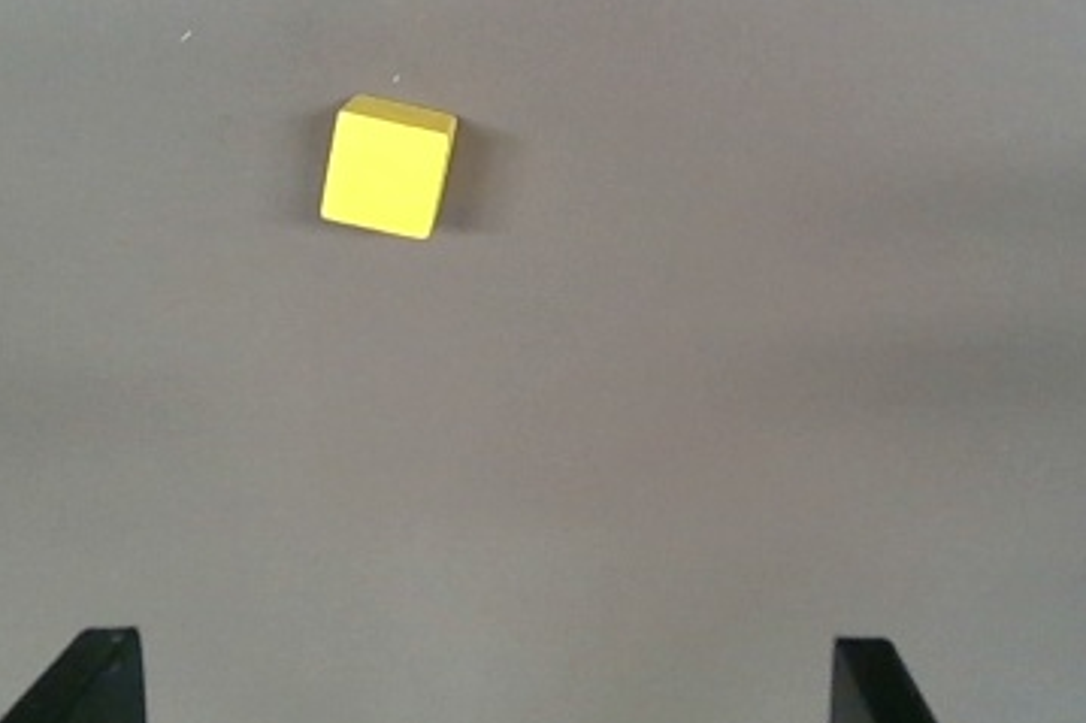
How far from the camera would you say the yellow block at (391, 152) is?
About 50.5 cm.

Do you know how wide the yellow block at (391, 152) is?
About 4.9 cm.

